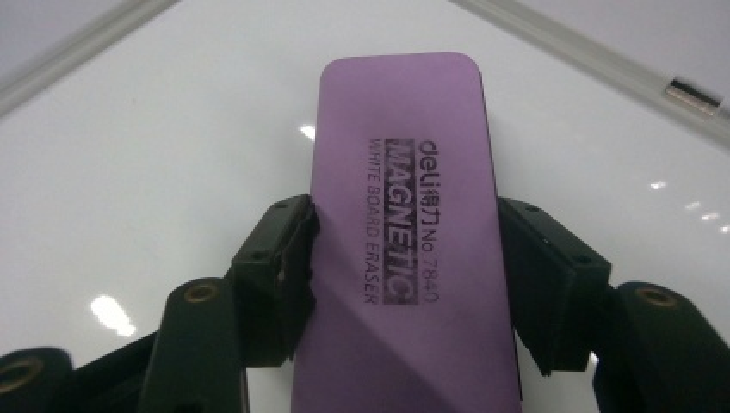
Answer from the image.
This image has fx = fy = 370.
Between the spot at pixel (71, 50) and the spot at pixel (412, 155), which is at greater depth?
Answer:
the spot at pixel (71, 50)
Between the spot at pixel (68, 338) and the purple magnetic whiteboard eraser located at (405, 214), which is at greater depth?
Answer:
the spot at pixel (68, 338)
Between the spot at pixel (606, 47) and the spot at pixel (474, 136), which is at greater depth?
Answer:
the spot at pixel (606, 47)
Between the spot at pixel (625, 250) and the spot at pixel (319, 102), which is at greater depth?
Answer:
the spot at pixel (625, 250)
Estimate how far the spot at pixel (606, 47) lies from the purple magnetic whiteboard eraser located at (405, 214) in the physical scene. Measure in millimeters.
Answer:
136 mm
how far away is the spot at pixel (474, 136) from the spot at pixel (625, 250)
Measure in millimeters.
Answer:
75 mm
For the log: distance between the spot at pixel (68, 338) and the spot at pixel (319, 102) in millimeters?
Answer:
108 mm
